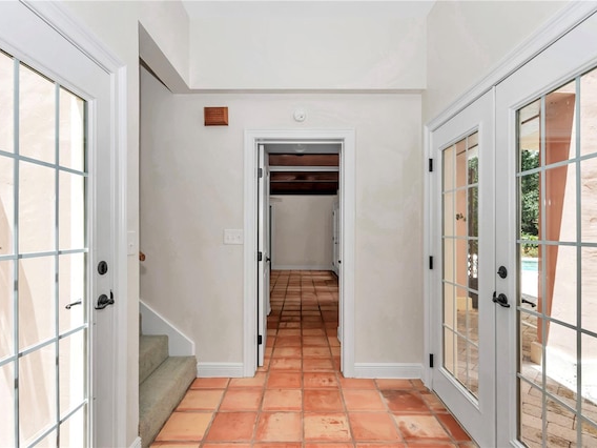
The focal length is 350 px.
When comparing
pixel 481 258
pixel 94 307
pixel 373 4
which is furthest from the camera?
pixel 373 4

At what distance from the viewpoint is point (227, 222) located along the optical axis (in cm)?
275

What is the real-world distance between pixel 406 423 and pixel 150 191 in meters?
2.43

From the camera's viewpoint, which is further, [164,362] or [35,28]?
[164,362]

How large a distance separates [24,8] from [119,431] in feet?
5.69

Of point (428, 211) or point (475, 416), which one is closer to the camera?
point (475, 416)

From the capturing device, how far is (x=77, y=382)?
1449mm

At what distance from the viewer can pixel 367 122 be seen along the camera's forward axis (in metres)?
2.73

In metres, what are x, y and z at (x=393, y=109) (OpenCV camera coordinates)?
(0.75, -0.90, 2.72)

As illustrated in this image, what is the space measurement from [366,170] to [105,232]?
1862 millimetres

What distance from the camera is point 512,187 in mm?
1597

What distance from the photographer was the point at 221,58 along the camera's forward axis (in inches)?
104

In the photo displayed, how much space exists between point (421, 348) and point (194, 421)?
1.73 meters

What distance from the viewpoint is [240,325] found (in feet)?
9.05

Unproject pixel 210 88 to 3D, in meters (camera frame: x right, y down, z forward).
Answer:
(-0.66, -1.02, 2.65)

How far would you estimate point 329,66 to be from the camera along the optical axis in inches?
103

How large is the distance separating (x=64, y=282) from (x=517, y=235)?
6.34 ft

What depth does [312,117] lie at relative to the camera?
2.73 metres

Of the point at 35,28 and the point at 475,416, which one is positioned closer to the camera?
the point at 35,28

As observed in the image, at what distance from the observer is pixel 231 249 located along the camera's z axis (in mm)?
2753

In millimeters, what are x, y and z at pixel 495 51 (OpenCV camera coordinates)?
(960, -842, 1680)

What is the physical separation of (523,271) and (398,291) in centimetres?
126

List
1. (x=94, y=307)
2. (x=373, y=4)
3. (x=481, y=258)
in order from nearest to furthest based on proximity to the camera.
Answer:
(x=94, y=307) → (x=481, y=258) → (x=373, y=4)
